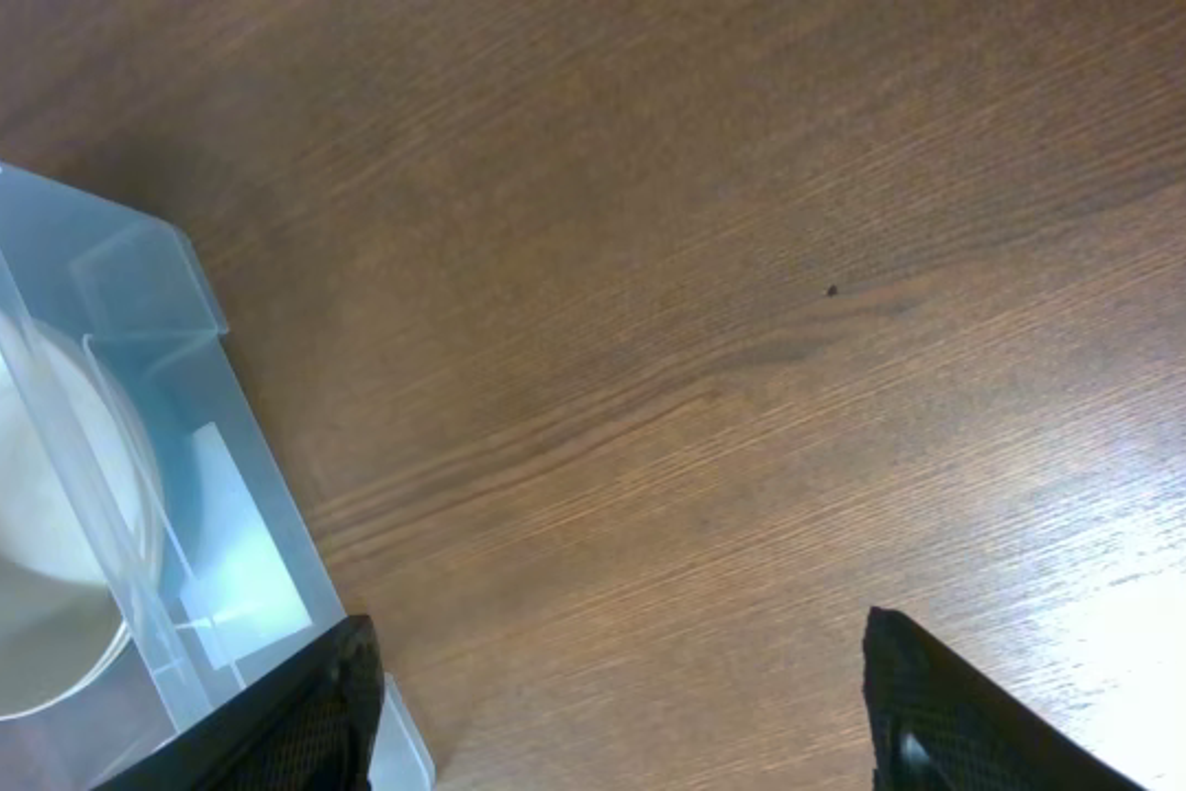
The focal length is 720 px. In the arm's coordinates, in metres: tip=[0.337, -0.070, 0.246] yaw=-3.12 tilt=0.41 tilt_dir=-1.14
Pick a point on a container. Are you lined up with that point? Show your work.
Container: pixel (69, 264)
Spot straight below the gripper: (700, 440)
Gap right in the picture ≈ -0.261 m
Gap up in the picture ≈ 0.080 m
Picture right, in the arm's axes = (cos(yaw), sin(yaw)) = (cos(-3.12), sin(-3.12)) = (-1.000, -0.022)
Picture up, in the arm's axes = (-sin(yaw), cos(yaw)) = (0.022, -1.000)
Move = gap right × picture right + gap up × picture up = -0.261 × (-1.000, -0.022) + 0.080 × (0.022, -1.000) = (0.263, -0.074) m
Goal = tip + move = (0.337, -0.070) + (0.263, -0.074) = (0.600, -0.144) m
Length of the move = √(0.263² + (-0.074)²) = 0.273 m
Lined up (within 0.02 m)? 0.273 ≥ 0.02, so no
